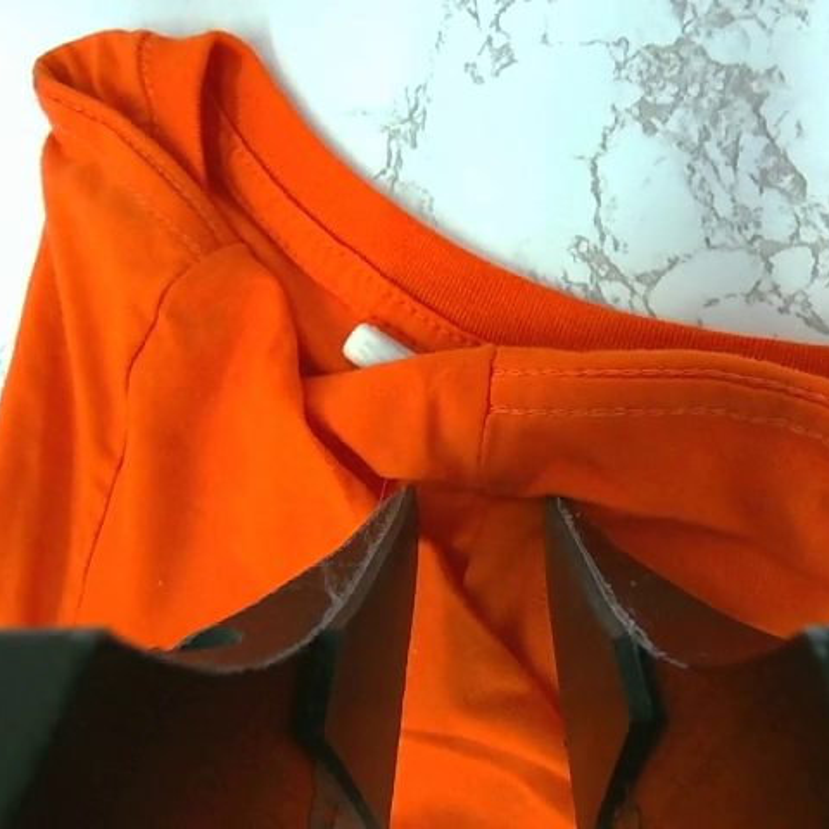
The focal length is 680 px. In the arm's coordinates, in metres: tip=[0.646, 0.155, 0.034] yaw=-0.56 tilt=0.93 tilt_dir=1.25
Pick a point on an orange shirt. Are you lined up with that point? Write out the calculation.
Orange shirt: pixel (189, 444)
Going straight down, the gripper lands at: (488, 506)
Gap right in the image ≈ -0.080 m
Gap up in the image ≈ 0.013 m
Image right, in the arm's axes = (cos(yaw), sin(yaw)) = (cos(-0.56), sin(-0.56)) = (0.847, -0.531)
Image up, in the arm's axes = (-sin(yaw), cos(yaw)) = (0.531, 0.847)
Move = gap right × image right + gap up × image up = -0.080 × (0.847, -0.531) + 0.013 × (0.531, 0.847) = (-0.061, 0.053) m
Target = tip + move = (0.646, 0.155) + (-0.061, 0.053) = (0.585, 0.208) m
Distance to move = √((-0.061)² + 0.053²) = 0.081 m
Lined up (within 0.02 m)? 0.081 ≥ 0.02, so no
